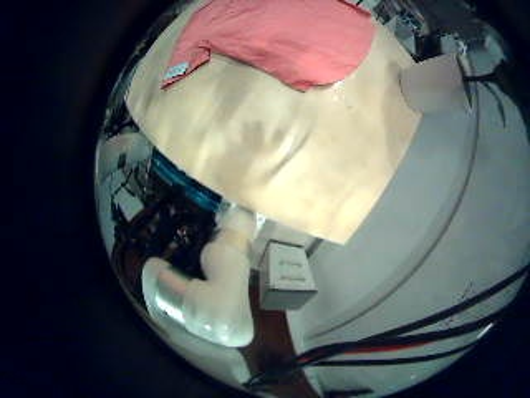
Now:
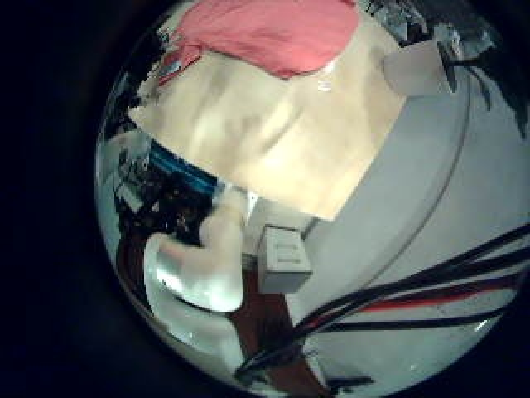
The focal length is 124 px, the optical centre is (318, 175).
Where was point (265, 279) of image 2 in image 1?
[267, 295]
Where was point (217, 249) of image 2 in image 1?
[222, 282]
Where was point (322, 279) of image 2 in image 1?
[326, 297]
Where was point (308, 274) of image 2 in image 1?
[312, 292]
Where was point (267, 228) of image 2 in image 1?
[271, 243]
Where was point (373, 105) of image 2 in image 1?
[391, 121]
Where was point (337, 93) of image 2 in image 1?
[355, 108]
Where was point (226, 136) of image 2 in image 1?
[233, 150]
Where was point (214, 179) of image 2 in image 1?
[218, 197]
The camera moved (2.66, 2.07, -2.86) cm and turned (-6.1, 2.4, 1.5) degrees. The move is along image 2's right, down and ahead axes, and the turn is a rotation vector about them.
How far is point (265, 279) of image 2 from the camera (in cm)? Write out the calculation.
In image 1: (267, 295)
Lens distortion: too large to triangulate
Depth ≈ 75.3 cm
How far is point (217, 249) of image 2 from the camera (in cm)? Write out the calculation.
In image 1: (222, 282)
Lens distortion: too large to triangulate
Depth ≈ 13.9 cm
